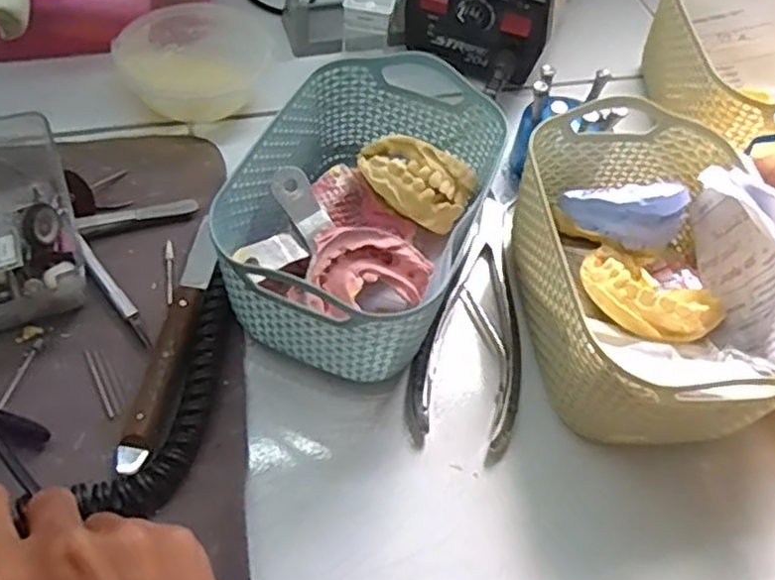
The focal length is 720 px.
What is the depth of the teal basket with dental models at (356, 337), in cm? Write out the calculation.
Endpoints: (417, 53), (282, 357)
Actual size ≈ 18.8 cm
Size in pixels = √((417 − 282)² + (357 − 53)²) = 333 px
Depth = focal length × actual size ÷ size in pixels = 720 × 18.8 ÷ 333 = 40.6 cm
